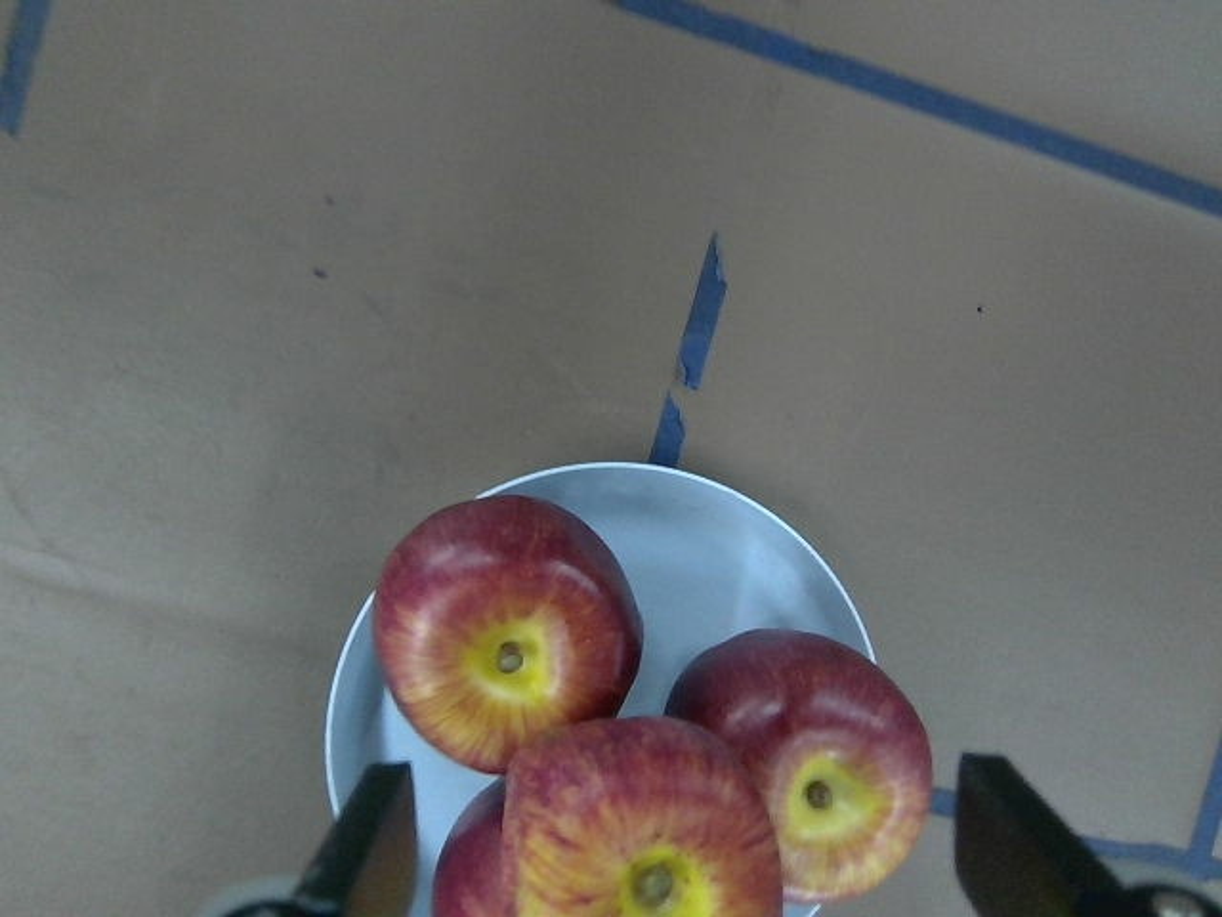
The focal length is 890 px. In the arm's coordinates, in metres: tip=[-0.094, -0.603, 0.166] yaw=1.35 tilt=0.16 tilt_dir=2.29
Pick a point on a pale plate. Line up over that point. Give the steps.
Pale plate: pixel (715, 568)
Where the gripper would land: (655, 725)
Offset right in the image ≈ 0.034 m
Offset up in the image ≈ 0.024 m
Image right, in the arm's axes = (cos(yaw), sin(yaw)) = (cos(1.35), sin(1.35)) = (0.219, 0.976)
Image up, in the arm's axes = (-sin(yaw), cos(yaw)) = (-0.976, 0.219)
Move = offset right × image right + offset up × image up = 0.034 × (0.219, 0.976) + 0.024 × (-0.976, 0.219) = (-0.016, 0.038) m
New position = tip + move = (-0.094, -0.603) + (-0.016, 0.038) = (-0.110, -0.565) m
Distance to move = √((-0.016)² + 0.038²) = 0.041 m
Lined up before moving (within 0.02 m)? 0.041 ≥ 0.02, so no
